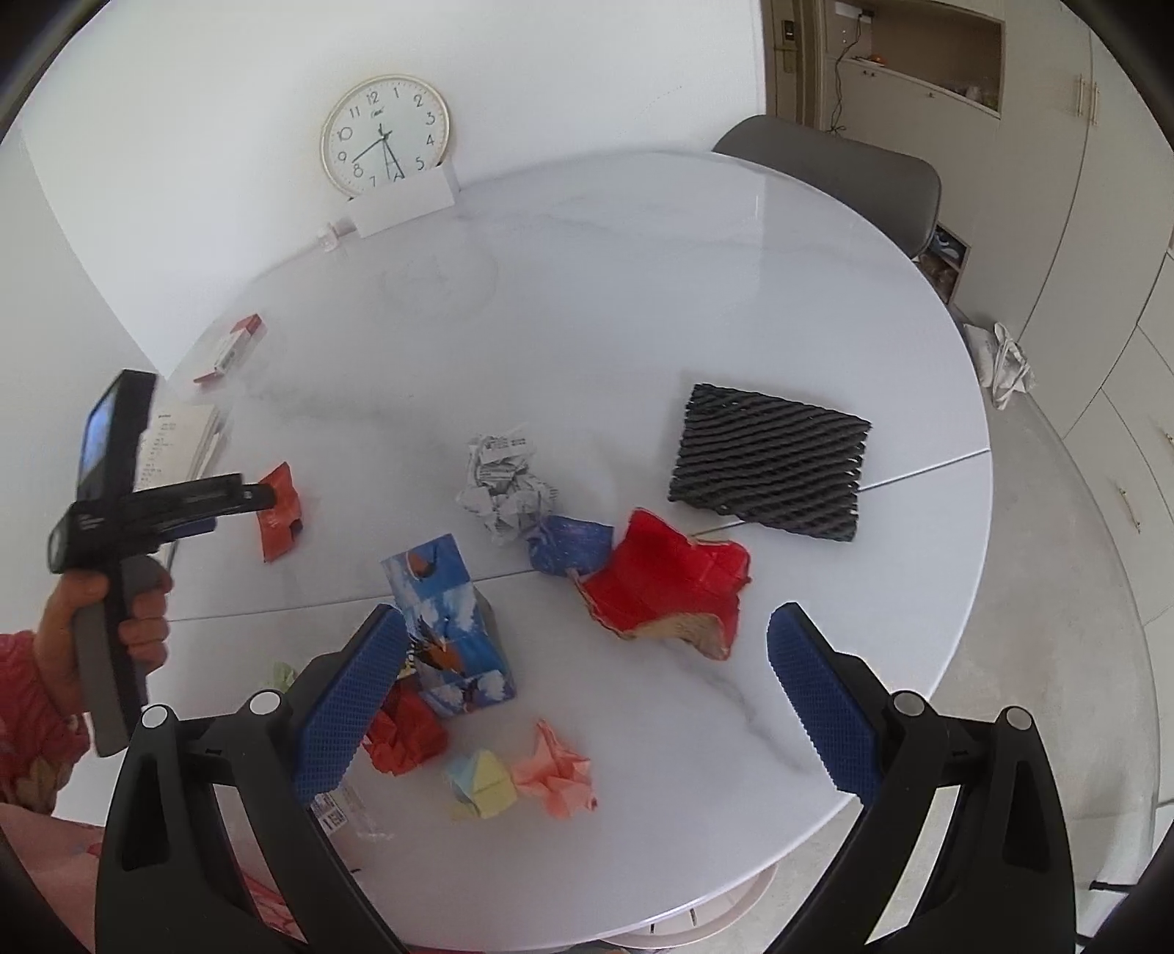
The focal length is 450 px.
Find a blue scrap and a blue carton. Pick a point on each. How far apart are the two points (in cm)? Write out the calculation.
Blue scrap: at (569, 543), depth ~ 24.5 cm
Blue carton: at (453, 624), depth ~ 23.0 cm
Offset in the image plane ~ 7.6 cm
Depth offset = 24.5 - 23.0 = 1.5 cm
Total distance = sqrt(offset in the image plane**2 + depth offset**2) = sqrt(7.6**2 + 1.5**2) = 7.7 cm
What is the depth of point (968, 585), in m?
0.215
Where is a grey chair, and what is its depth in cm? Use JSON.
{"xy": [843, 183], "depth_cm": 54.7}
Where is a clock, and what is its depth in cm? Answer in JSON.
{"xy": [384, 136], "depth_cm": 56.5}
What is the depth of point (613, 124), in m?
0.661
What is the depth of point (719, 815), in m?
0.181
